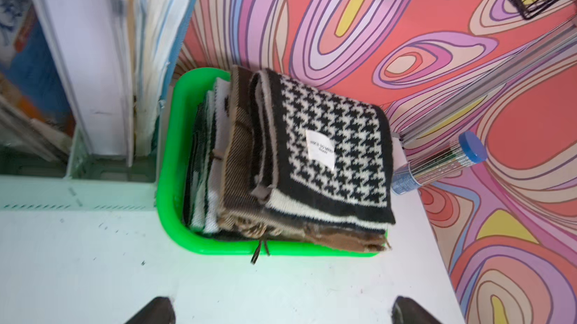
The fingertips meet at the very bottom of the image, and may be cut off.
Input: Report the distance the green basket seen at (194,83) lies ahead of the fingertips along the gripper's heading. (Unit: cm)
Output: 31.6 cm more.
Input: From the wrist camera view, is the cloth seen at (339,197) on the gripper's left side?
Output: No.
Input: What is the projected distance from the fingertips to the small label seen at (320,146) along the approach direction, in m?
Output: 0.220 m ahead.
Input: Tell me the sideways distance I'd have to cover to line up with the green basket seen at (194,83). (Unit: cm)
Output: From here, 12.9 cm left.
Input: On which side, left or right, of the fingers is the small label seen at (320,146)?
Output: Right for the small label seen at (320,146).
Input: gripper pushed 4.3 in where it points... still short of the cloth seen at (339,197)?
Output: Yes.
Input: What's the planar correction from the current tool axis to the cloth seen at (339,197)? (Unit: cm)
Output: Move the gripper 7.4 cm right and 6.3 cm down.
